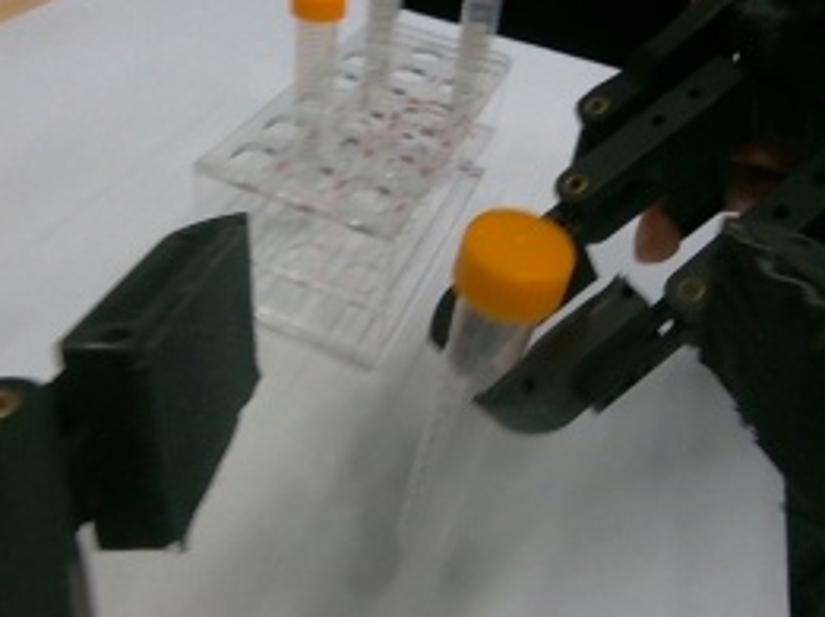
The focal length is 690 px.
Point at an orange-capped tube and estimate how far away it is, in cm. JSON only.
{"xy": [516, 248], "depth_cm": 12.5}
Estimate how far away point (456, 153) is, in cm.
28.6
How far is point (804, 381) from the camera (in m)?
0.078
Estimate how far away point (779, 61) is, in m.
0.151
